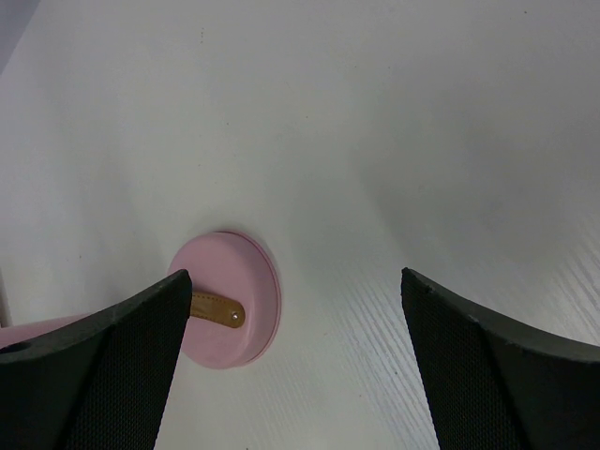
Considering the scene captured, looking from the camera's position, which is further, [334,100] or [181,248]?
[181,248]

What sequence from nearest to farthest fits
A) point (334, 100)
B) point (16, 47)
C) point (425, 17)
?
point (425, 17) < point (334, 100) < point (16, 47)

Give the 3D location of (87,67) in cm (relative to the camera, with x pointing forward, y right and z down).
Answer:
(41.4, -24.0, -18.1)

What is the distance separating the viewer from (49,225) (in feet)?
1.49

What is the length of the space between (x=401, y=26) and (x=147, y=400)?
0.24 metres

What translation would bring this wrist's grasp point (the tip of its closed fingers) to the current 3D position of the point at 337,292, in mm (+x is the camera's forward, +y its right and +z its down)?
(93, 28, 24)

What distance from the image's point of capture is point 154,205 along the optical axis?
1.128 ft

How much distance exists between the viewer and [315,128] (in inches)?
10.01

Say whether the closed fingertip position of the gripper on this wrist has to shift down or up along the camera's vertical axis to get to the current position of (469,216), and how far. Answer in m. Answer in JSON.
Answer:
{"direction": "up", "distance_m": 0.026}

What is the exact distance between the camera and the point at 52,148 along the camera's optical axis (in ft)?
1.48

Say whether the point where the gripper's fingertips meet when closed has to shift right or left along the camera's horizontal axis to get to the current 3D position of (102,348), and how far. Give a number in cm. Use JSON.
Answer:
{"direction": "left", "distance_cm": 4.2}

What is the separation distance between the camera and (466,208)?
0.663 feet

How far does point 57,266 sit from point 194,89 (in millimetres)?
289

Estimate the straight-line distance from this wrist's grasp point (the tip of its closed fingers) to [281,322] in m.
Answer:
0.13

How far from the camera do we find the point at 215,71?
1.004 ft

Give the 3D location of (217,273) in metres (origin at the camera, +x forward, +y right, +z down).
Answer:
(0.268, -0.059, 0.035)

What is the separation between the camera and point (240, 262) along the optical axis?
260 mm

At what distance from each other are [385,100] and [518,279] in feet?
0.42

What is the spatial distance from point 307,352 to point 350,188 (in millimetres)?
116

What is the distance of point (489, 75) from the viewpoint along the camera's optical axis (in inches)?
7.78

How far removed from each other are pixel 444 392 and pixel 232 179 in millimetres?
227

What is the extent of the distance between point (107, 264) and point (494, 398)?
39.0cm

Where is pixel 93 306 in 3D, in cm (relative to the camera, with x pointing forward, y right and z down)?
(39.6, -22.3, 8.7)

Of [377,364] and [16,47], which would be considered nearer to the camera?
[377,364]

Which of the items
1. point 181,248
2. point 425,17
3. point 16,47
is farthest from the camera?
point 16,47

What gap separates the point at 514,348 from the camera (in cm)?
7.1
